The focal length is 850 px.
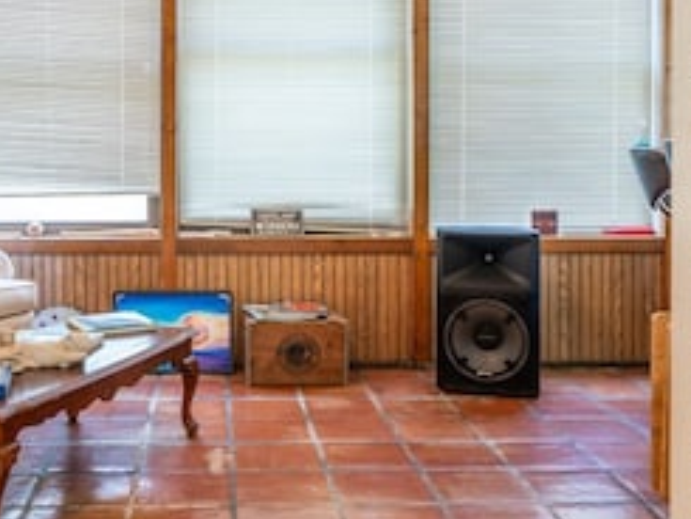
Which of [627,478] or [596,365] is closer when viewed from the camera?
[627,478]

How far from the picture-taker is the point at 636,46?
17.3ft

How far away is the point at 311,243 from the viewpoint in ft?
16.5

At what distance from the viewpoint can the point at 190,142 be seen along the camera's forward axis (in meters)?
5.00

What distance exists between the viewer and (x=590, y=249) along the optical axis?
5242 mm

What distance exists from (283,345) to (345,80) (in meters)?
1.65

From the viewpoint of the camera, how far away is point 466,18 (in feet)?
16.7

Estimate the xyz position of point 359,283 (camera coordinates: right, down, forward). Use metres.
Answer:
(0.06, 0.12, 5.09)

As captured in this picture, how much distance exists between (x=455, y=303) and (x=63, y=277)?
87.5 inches

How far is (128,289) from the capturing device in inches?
193

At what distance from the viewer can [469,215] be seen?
5.24m

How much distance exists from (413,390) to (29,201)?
2.48 m

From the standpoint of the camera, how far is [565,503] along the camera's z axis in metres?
3.15

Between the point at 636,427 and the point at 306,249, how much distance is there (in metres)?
1.94

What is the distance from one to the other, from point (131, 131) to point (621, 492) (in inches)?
126

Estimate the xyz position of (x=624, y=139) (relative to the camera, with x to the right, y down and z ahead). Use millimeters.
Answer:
(1651, -750, 5314)

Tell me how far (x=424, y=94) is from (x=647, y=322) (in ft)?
6.08

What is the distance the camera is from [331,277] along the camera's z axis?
5.07 m

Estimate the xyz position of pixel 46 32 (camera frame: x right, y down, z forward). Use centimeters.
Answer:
(-180, -136, 479)

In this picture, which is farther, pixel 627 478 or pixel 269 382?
pixel 269 382

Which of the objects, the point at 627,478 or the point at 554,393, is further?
the point at 554,393
